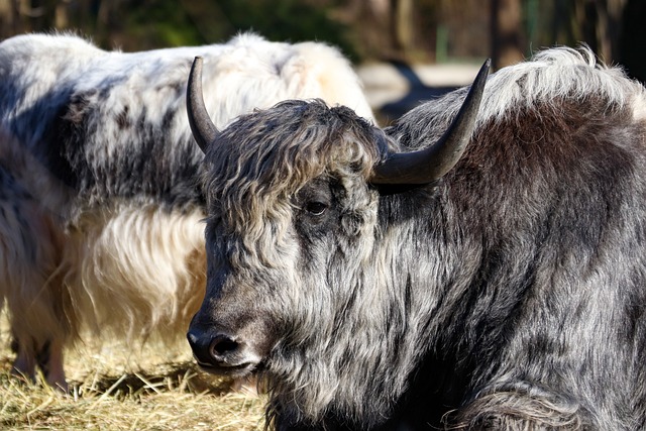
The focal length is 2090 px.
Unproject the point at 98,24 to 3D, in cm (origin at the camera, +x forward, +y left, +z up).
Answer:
(2428, 261, 222)

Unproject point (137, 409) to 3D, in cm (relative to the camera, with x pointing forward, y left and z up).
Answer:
(1028, 91, -95)

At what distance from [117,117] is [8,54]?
1.45 m

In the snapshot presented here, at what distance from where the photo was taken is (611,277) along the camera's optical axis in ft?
23.3

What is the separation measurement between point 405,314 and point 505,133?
761 mm

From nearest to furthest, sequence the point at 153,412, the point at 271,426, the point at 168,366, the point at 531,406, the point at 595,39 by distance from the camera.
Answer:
the point at 531,406, the point at 271,426, the point at 153,412, the point at 168,366, the point at 595,39

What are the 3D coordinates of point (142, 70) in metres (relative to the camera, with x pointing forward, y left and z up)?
(11.48, 0.99, 0.80)

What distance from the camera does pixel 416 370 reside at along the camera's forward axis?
7.50m

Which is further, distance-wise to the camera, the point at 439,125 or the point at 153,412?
the point at 153,412

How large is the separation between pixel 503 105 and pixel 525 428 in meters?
1.45

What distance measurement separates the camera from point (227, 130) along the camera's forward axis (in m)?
7.35

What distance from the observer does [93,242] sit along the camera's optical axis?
1130 cm

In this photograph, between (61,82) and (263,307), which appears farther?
(61,82)

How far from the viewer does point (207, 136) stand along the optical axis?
26.2 ft

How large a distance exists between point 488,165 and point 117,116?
4071 millimetres

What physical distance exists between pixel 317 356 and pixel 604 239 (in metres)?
1.07

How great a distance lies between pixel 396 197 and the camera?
285 inches

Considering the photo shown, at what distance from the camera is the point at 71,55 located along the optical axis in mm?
12211

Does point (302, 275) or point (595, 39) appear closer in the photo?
point (302, 275)

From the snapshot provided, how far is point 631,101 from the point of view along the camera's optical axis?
7.83m

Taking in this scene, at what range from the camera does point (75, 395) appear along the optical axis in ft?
34.7

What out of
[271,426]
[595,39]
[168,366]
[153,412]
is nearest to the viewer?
[271,426]

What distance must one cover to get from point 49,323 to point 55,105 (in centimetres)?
122
